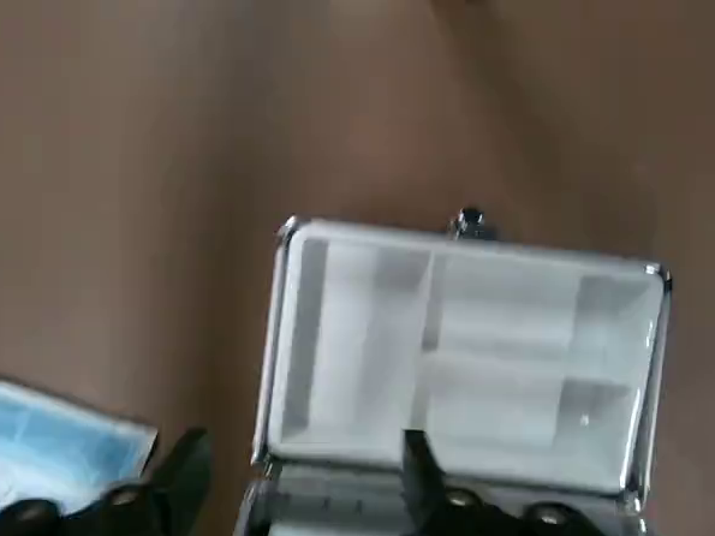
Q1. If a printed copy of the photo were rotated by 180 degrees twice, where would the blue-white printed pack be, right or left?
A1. left

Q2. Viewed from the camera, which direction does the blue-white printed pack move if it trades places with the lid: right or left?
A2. right

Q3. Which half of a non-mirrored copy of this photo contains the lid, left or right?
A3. right

